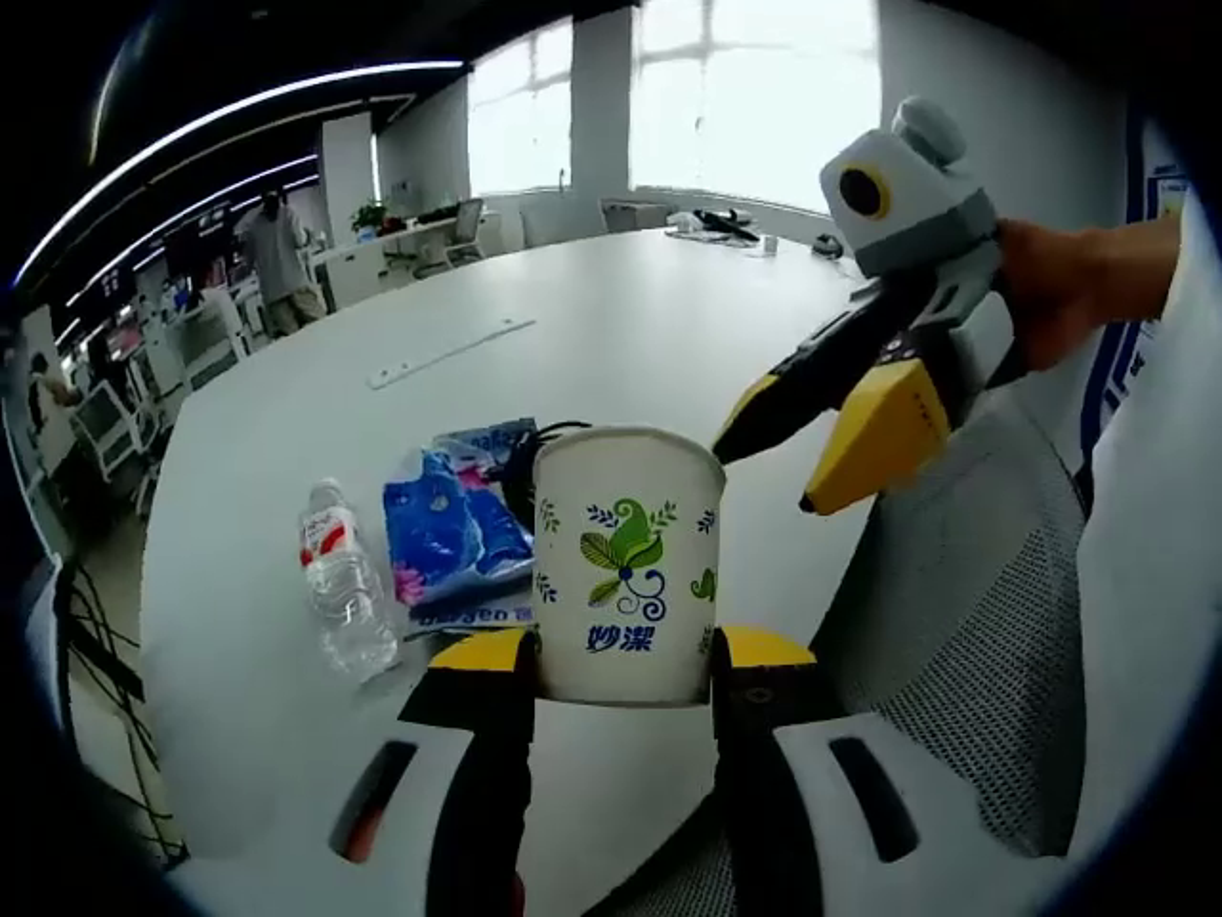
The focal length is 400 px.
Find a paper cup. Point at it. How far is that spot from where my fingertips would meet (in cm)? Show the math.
Where the fingertips would meet: pixel (615, 610), depth ≈ 12.4 cm
Paper cup: pixel (625, 495), depth ≈ 11.1 cm
Ahead = object depth - fingertip depth = 11.1 - 12.4 = -1.3 cm
Right of the fingertips ≈ 0.3 cm
Down from the fingertips ≈ -3.9 cm
Distance = √(ahead² + right² + down²) = √((-1.3)² + 0.3² + (-3.9)²) = 4.1 cm
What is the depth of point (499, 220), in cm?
311.8
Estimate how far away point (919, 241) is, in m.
0.115
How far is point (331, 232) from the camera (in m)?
3.659
